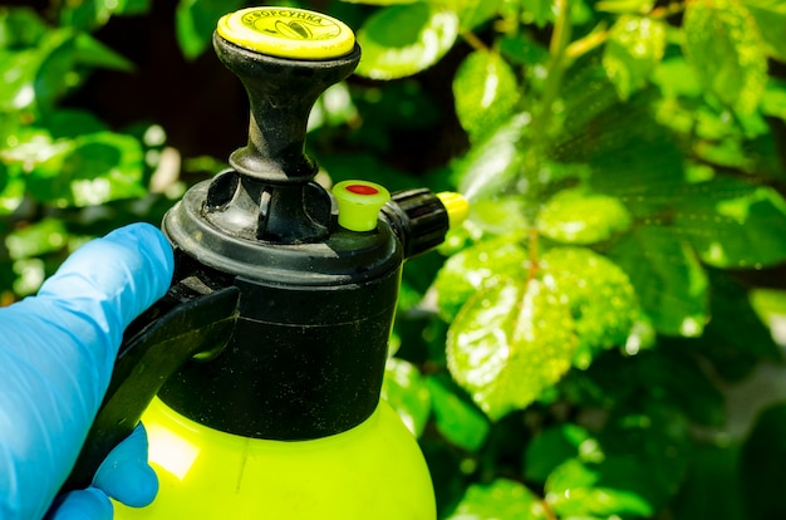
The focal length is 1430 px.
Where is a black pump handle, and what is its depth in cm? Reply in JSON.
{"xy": [153, 366], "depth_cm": 44.1}
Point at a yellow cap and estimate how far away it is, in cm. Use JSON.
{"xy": [288, 33], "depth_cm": 44.0}
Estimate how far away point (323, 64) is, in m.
0.429
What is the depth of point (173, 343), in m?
0.440
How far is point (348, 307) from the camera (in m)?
0.454
